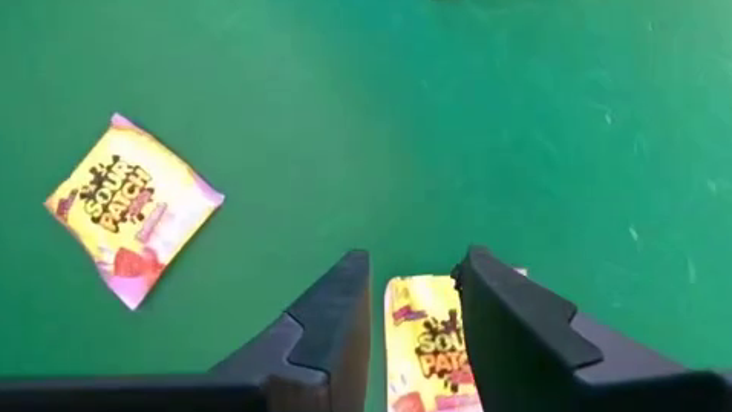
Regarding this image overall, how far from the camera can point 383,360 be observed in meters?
0.273

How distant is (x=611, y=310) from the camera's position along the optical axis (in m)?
0.269

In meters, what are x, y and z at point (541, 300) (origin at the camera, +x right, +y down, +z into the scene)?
(0.027, 0.015, 0.078)

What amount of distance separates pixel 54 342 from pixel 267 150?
162mm

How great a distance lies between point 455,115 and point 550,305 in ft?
0.708

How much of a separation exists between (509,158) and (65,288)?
263 millimetres

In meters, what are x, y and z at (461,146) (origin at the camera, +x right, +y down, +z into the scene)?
(0.054, -0.034, 0.279)

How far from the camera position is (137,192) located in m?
0.281

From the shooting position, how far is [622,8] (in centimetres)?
27.7

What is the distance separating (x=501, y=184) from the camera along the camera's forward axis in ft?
0.905

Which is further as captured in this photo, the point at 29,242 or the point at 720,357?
the point at 29,242

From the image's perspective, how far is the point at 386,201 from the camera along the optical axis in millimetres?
279

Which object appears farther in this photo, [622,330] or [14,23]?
[14,23]

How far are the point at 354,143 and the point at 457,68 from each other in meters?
0.073

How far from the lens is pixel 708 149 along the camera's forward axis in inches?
10.63

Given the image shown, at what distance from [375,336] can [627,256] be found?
144 mm

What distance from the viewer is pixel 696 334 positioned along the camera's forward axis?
0.265 metres

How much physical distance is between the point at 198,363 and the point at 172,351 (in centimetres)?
1.6

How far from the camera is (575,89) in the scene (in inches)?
10.88

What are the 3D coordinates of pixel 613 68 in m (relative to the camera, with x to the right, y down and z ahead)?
(0.141, -0.079, 0.276)

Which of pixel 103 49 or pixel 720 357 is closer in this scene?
pixel 720 357
